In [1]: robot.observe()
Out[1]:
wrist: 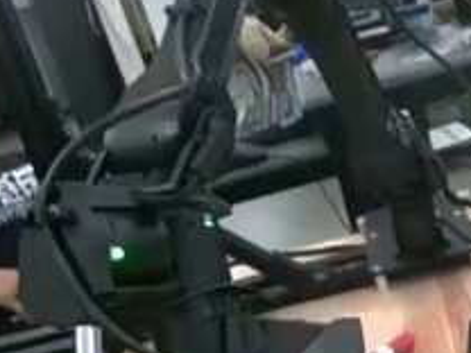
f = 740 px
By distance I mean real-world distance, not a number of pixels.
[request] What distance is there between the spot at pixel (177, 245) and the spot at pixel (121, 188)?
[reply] Approximately 5 cm.
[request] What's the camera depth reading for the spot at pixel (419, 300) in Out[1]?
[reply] Approximately 73 cm.
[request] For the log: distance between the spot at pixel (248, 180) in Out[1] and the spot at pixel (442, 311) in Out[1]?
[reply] Approximately 59 cm.
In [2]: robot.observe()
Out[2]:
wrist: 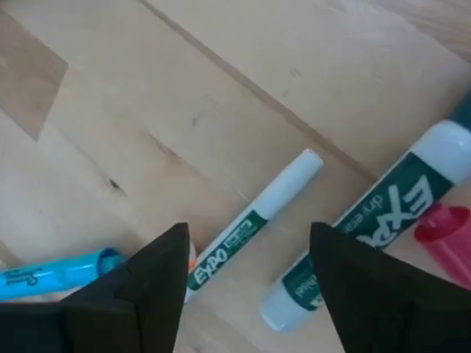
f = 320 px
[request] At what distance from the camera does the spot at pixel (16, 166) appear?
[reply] Approximately 17 cm.
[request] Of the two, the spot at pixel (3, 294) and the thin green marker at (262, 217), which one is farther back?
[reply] The spot at pixel (3, 294).
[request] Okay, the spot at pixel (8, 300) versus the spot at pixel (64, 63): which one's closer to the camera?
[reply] The spot at pixel (64, 63).
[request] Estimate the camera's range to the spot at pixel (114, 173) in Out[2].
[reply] Approximately 15 cm.
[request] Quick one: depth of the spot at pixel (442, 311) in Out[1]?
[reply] Approximately 70 cm.
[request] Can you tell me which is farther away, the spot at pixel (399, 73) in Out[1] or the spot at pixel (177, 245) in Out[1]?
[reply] The spot at pixel (399, 73) in Out[1].
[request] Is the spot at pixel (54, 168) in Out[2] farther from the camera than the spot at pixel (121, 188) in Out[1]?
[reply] No.
